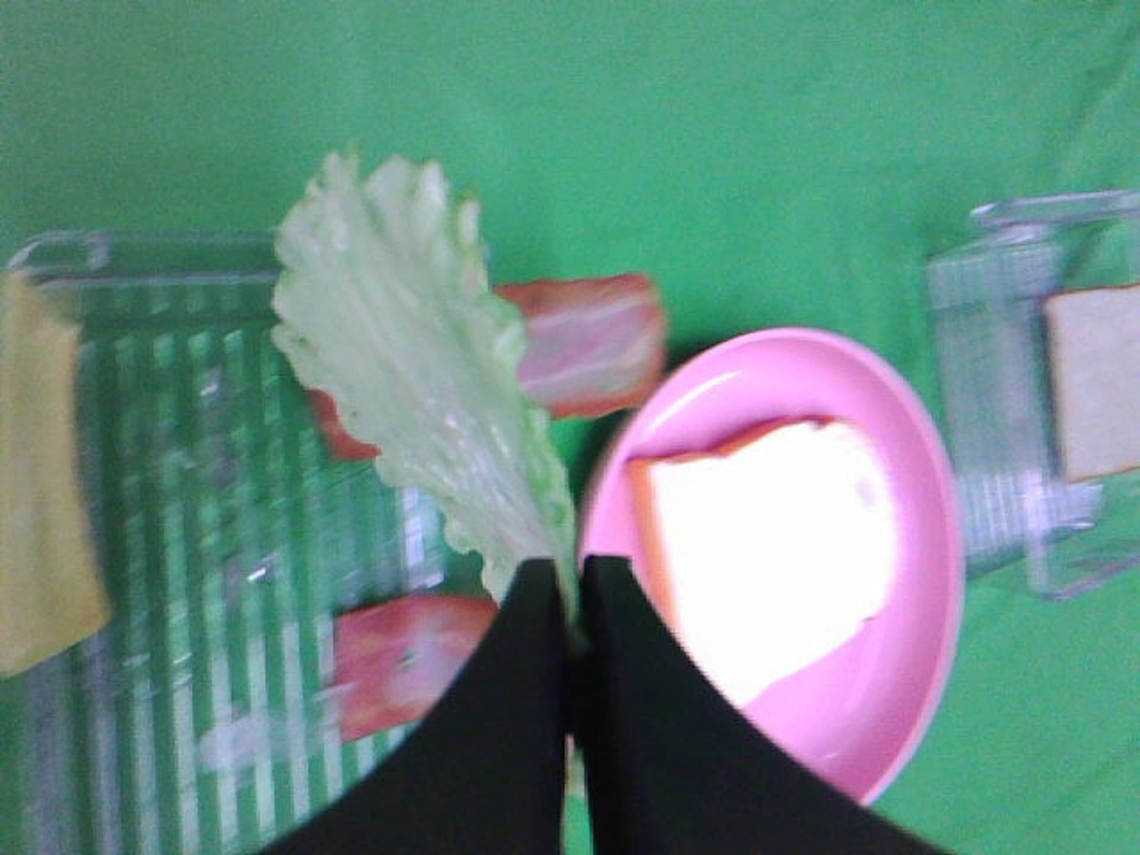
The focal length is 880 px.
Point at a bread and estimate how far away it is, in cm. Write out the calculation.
Location: (766, 529)
Edge pixels: (741, 434), (804, 666)
Size in pixels = √((804 - 741)² + (666 - 434)²) = 240 px
Actual size ≈ 10.1 cm
Depth = focal length · actual size / size in pixels = 880 · 10.1 / 240 = 37.0 cm
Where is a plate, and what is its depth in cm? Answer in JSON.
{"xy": [852, 713], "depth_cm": 40.7}
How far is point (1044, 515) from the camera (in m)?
0.51
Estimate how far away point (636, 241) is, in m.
0.38
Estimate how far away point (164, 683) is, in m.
0.27
